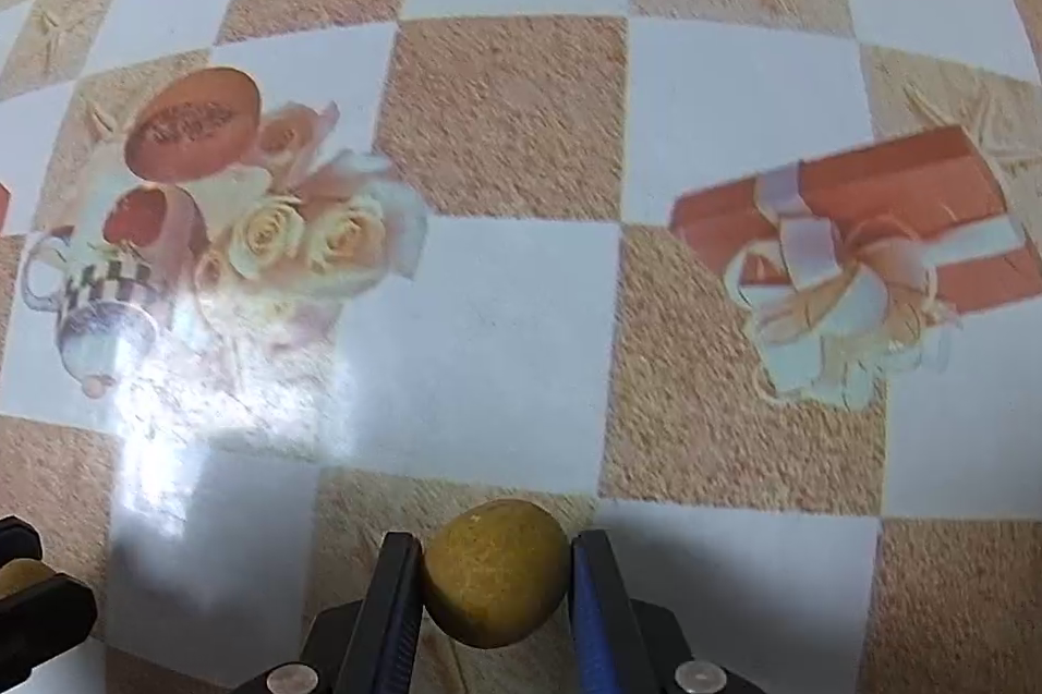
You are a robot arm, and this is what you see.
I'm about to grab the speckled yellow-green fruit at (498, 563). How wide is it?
2.4 centimeters
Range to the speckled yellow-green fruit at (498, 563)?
10.7 centimeters
